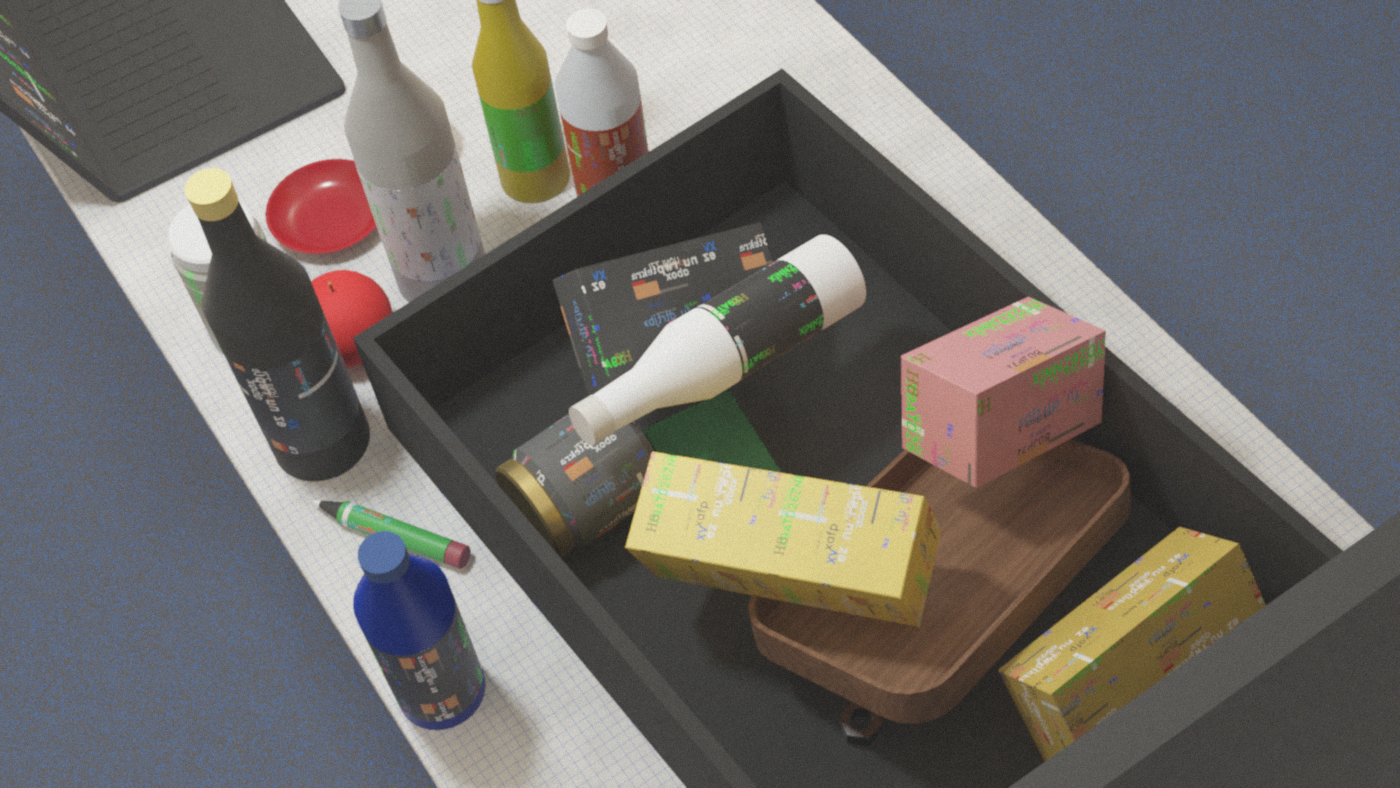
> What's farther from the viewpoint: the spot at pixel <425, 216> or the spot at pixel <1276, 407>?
the spot at pixel <1276, 407>
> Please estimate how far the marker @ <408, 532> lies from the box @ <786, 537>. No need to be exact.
1 foot
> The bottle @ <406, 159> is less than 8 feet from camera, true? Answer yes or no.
yes
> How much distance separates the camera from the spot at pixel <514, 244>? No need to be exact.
5 feet
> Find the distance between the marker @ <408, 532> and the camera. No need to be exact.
4 feet
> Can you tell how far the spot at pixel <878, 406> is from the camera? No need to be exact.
5 feet
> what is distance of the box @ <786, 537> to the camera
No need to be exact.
4 feet
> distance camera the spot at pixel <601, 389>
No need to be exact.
4 feet
